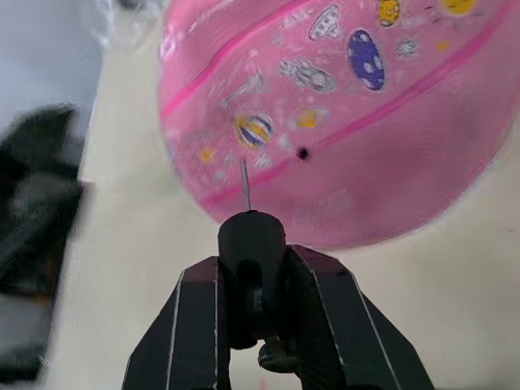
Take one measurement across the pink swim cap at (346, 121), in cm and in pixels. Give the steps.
True span ~ 15.0 cm
Edges: (161, 121), (511, 121)
Span in pixels = 511 - 161 = 350 px
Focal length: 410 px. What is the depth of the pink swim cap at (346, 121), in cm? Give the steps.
Depth = focal length * true span / span in pixels = 410 * 15.0 / 350 = 17.6 cm
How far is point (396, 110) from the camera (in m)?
0.160
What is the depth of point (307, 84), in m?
0.180
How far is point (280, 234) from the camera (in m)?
0.095
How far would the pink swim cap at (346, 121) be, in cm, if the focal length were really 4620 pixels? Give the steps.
Depth = focal length * true span / span in pixels = 4620 * 15.0 / 350 = 198.0 cm
